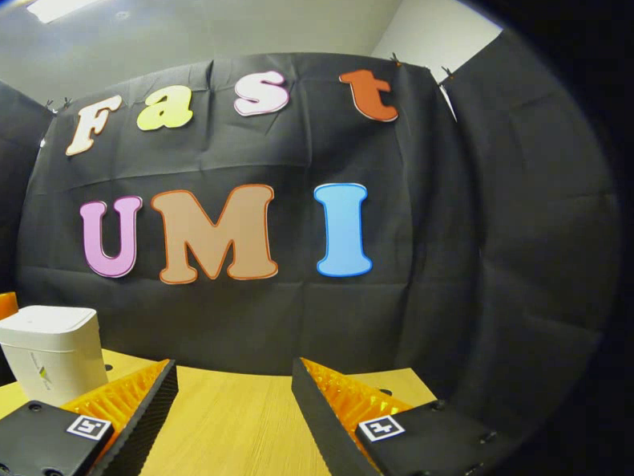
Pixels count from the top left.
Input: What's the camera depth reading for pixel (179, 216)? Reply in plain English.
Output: From the lens, pixel (179, 216) is about 70.1 cm away.
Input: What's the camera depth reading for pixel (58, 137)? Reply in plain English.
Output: From the lens, pixel (58, 137) is about 68.1 cm away.
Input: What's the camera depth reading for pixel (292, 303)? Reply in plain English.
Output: From the lens, pixel (292, 303) is about 72.0 cm away.
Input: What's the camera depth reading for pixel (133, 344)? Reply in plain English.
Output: From the lens, pixel (133, 344) is about 66.0 cm away.
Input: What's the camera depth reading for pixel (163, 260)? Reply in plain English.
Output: From the lens, pixel (163, 260) is about 69.4 cm away.
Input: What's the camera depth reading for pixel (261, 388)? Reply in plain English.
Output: From the lens, pixel (261, 388) is about 60.8 cm away.
